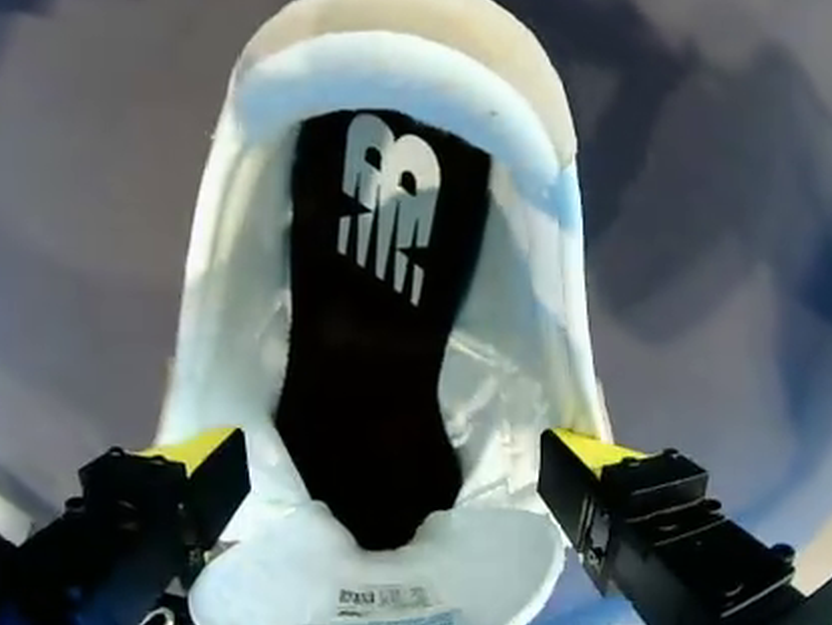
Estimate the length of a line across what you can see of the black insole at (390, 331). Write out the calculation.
Real span ~ 5.4 cm
Opposite edges: (290, 321), (450, 337)
Apparent span = sqrt((450 - 290)**2 + (337 - 321)**2) = 161 px
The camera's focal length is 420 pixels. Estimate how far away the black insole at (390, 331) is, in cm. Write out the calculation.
Distance = focal length * real span / apparent span = 420 * 5.4 / 161 = 14.1 cm
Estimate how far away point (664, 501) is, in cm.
6.1
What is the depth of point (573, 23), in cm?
13.6
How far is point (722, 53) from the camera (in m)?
0.13
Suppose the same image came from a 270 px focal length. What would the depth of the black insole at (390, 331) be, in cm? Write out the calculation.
Distance = focal length * real span / apparent span = 270 * 5.4 / 161 = 9.1 cm
